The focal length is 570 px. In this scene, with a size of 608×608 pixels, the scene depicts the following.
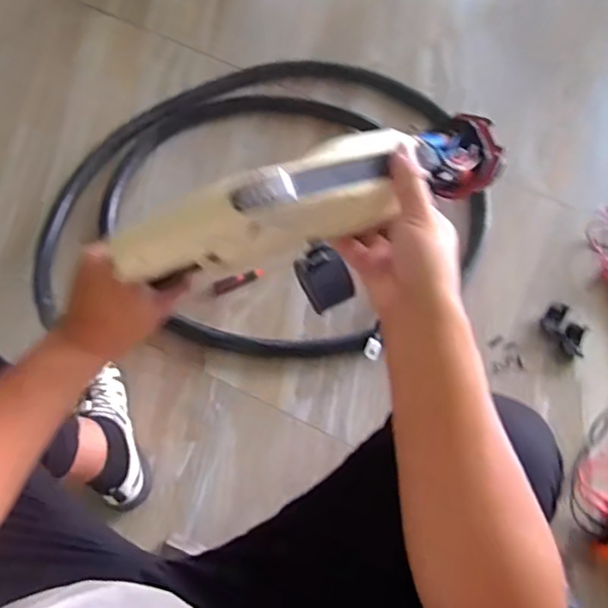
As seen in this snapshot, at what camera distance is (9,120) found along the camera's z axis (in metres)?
1.189

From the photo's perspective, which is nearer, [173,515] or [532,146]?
[173,515]

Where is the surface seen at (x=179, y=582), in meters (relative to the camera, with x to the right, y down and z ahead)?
(-0.115, 0.256, 0.524)

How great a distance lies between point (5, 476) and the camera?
0.423 m

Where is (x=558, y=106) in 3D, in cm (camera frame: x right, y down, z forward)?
(56.1, -43.4, 125.7)

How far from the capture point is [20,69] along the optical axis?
123.5 centimetres

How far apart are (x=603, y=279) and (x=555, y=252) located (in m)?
0.102

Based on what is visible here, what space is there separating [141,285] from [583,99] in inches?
45.48

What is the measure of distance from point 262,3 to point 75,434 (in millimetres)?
1055

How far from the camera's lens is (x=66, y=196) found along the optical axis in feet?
3.627

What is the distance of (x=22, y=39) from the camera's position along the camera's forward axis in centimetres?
126.9

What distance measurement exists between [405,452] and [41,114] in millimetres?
1128

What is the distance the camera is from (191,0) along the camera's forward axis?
1.329m

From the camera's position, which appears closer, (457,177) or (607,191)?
(457,177)

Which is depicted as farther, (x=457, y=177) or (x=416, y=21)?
(x=416, y=21)

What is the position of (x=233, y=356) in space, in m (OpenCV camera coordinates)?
(-0.125, 0.093, 1.006)

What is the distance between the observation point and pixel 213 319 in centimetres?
104.6

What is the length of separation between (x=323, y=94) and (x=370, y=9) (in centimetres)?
28.2

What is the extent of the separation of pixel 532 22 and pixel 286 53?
0.613 metres

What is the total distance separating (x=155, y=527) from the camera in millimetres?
908

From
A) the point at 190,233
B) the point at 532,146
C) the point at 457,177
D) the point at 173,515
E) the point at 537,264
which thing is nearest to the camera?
the point at 190,233

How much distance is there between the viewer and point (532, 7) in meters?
1.401

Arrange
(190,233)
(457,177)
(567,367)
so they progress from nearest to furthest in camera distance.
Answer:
1. (190,233)
2. (457,177)
3. (567,367)
